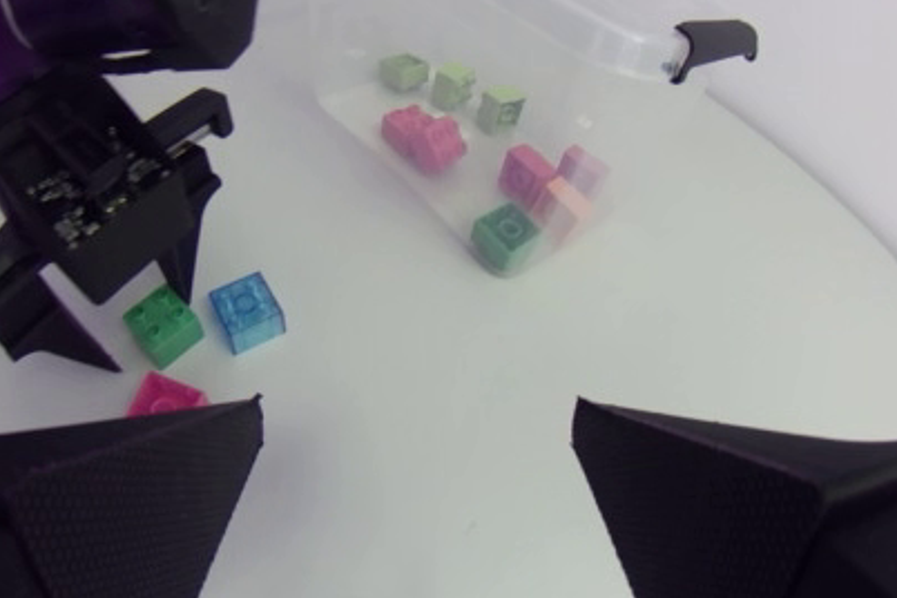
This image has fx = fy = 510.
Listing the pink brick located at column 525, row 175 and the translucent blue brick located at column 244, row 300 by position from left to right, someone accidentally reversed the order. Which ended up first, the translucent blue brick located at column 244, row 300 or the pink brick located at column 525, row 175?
the pink brick
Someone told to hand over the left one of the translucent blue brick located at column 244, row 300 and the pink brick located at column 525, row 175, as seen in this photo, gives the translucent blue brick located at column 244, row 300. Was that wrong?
no
